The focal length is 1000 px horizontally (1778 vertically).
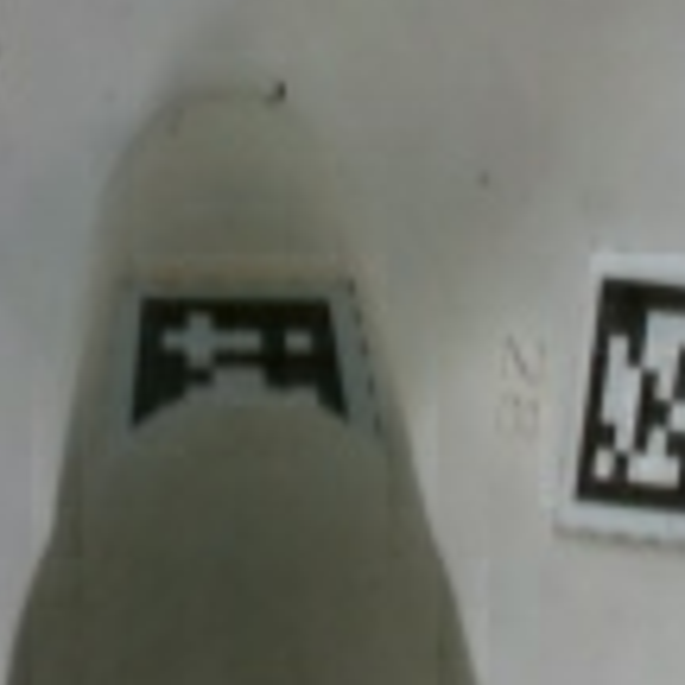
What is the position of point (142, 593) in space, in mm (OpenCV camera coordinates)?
(-14, 10, 71)

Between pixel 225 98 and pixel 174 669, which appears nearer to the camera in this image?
pixel 174 669

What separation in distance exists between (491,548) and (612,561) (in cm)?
1.8

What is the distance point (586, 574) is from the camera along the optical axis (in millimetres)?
152

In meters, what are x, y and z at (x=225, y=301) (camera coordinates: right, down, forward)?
(-0.012, -0.002, 0.102)

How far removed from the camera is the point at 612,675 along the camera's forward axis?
157 millimetres

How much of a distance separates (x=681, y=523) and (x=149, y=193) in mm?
83

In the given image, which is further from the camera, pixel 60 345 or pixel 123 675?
pixel 60 345

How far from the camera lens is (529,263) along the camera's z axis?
0.458 feet

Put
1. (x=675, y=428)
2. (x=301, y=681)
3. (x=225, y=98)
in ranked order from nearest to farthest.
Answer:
(x=301, y=681)
(x=225, y=98)
(x=675, y=428)

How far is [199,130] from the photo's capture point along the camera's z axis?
124 mm

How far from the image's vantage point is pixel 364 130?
0.433 feet

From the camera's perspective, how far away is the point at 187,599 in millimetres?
69

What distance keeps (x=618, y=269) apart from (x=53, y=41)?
0.078 meters

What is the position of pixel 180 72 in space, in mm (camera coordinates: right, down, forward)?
(-21, -20, 127)

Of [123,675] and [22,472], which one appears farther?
[22,472]

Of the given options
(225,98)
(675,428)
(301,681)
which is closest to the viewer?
(301,681)

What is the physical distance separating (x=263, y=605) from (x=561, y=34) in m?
0.080

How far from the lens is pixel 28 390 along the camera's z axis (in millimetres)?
134

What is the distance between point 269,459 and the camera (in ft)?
0.256

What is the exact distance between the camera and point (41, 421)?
0.135 metres

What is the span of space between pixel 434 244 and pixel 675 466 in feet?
0.134
